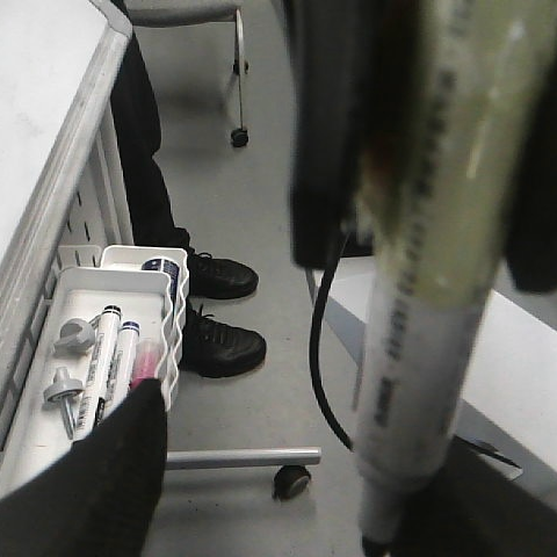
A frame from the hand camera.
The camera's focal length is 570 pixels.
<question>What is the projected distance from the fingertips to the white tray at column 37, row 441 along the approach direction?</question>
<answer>203 millimetres</answer>
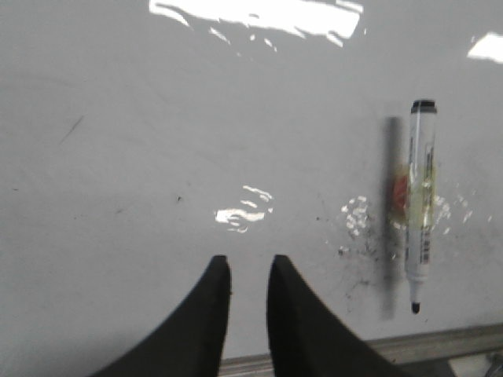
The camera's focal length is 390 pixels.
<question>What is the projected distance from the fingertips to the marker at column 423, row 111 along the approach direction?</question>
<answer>143 millimetres</answer>
